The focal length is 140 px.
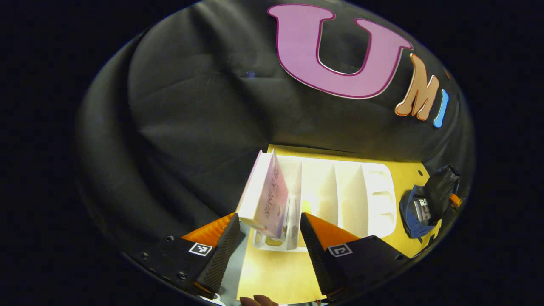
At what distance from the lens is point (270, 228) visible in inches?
7.47

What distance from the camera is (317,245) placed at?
3.09 inches

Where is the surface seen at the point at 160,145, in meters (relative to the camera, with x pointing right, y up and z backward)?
(-0.326, 0.029, -0.301)

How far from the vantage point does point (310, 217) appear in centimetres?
12.4

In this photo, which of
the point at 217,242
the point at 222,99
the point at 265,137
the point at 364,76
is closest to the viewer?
the point at 217,242

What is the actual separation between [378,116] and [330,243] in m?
0.442

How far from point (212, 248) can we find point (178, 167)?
41.7 centimetres

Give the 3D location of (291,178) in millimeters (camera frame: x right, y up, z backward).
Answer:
(53, -73, -349)

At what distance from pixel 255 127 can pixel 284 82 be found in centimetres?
18.0

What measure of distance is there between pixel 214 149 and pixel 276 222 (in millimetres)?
314

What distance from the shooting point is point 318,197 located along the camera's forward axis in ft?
1.298

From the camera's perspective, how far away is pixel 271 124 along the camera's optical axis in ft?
1.344

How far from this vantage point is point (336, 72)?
0.232 m

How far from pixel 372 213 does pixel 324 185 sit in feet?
0.561

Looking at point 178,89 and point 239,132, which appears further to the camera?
point 239,132

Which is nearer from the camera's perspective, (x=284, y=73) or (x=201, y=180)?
(x=284, y=73)

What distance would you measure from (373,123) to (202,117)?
51.9 cm

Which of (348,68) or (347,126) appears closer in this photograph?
(348,68)

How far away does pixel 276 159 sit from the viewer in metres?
0.252

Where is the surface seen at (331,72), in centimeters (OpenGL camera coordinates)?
(13.8, 21.3, -23.7)

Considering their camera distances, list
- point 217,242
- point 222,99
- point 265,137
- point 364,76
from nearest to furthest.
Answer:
point 217,242, point 364,76, point 222,99, point 265,137

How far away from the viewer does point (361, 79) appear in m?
0.208

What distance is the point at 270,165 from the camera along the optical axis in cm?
21.3
